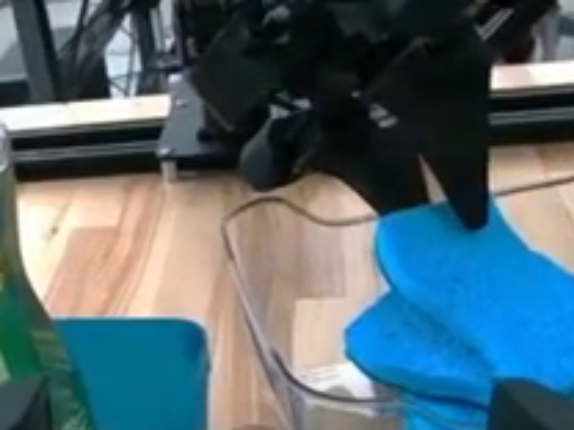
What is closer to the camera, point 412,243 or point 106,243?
point 412,243

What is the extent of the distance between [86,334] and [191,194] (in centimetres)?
28.3

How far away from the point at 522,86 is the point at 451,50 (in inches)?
16.58

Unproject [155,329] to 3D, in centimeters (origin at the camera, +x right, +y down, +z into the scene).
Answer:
(-6.3, 5.5, 42.2)

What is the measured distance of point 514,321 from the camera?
1.299ft

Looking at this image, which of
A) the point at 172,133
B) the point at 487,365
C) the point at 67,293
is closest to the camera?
the point at 487,365

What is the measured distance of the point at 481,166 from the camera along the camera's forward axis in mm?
414

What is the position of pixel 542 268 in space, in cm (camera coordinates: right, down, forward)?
(11.4, 2.5, 41.6)

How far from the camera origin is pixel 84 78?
217.8cm

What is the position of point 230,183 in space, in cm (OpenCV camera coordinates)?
(-4.6, -2.5, 71.5)

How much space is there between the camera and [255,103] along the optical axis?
1.322 feet

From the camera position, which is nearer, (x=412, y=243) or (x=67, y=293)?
(x=412, y=243)

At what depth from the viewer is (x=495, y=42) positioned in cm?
69.7

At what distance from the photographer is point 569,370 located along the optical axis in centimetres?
38.3

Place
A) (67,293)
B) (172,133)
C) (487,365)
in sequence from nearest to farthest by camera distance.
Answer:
(487,365) < (67,293) < (172,133)

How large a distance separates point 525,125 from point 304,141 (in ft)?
1.106

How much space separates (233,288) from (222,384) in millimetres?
99

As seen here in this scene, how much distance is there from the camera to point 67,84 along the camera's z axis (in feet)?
6.613

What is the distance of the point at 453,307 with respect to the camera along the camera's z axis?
1.308 ft

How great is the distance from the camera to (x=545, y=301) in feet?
1.324

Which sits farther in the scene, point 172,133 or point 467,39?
point 172,133

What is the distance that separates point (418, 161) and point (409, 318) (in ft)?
0.256

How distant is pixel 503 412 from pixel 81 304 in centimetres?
49.2
